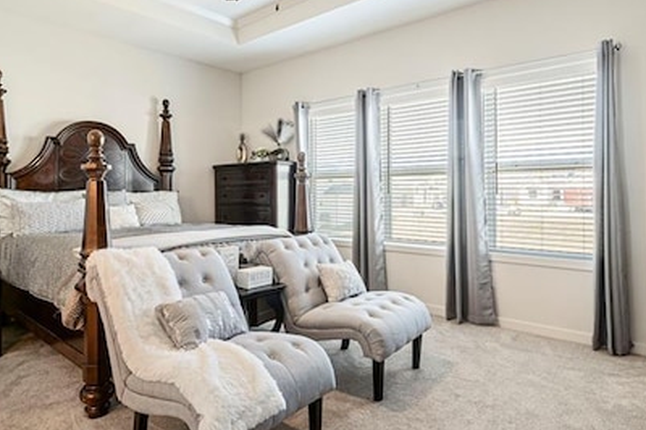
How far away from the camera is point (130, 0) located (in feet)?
13.2

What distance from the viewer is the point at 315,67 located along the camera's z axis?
5.29 meters

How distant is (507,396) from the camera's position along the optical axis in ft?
8.96

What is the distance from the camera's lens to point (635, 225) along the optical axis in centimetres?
339

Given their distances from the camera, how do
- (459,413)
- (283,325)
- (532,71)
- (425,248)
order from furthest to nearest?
1. (425,248)
2. (532,71)
3. (283,325)
4. (459,413)

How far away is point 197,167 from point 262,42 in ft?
5.81

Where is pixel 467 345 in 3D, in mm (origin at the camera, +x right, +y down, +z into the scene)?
(1102, 988, 3595)

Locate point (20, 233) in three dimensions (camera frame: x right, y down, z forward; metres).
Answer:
(-2.48, 0.15, 3.68)

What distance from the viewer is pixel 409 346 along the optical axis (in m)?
3.52

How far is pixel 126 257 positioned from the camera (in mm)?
2189

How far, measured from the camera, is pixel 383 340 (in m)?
2.54

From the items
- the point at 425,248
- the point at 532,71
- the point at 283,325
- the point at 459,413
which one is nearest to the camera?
the point at 459,413

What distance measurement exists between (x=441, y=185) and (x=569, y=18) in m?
1.73

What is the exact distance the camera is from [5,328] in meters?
4.00

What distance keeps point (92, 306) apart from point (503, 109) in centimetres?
353

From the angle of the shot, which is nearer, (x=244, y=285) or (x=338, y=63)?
(x=244, y=285)

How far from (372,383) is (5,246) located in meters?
3.01

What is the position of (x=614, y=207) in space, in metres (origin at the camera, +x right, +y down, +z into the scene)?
(2.09, -0.06, 3.36)

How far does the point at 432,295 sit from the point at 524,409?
1988mm

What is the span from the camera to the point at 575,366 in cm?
320

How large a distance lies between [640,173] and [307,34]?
3188mm

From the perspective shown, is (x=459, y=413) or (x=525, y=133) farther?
(x=525, y=133)

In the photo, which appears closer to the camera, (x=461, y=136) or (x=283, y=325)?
(x=283, y=325)
